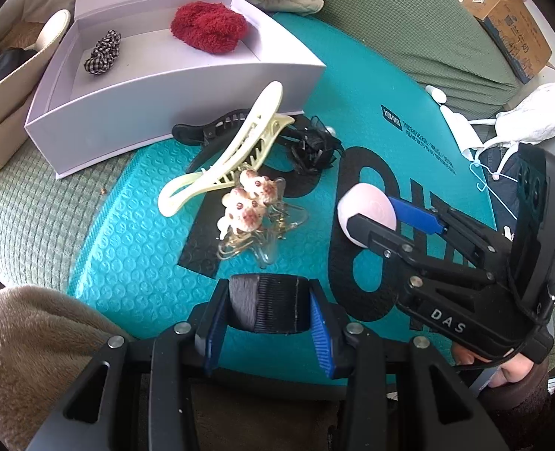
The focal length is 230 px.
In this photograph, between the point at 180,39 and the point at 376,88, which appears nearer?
the point at 180,39

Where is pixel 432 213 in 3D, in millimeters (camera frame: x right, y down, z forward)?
(121, -9, 148)

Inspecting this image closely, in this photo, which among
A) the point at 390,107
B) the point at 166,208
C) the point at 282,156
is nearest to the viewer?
the point at 166,208

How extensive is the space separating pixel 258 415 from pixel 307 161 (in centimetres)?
20.5

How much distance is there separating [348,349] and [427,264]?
0.059 meters

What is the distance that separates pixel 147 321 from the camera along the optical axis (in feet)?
0.402

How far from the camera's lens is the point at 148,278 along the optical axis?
0.132m

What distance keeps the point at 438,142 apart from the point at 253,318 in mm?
501

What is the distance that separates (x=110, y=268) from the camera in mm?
123

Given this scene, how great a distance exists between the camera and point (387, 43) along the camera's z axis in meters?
0.470

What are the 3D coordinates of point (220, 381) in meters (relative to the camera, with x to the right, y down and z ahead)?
(-0.039, 0.109, 0.130)

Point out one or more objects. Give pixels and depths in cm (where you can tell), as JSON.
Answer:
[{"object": "teal mat", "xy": [131, 250], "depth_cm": 13.3}, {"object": "clips", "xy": [246, 205], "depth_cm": 12.4}, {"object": "black band", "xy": [268, 302]}, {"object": "white box", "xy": [168, 105], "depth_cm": 13.9}]

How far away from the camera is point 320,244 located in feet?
0.618

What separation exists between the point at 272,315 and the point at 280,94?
0.481 ft

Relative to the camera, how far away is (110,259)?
0.410ft

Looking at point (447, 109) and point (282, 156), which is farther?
point (447, 109)

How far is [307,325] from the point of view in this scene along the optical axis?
10.2 centimetres

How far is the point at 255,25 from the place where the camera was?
0.218m
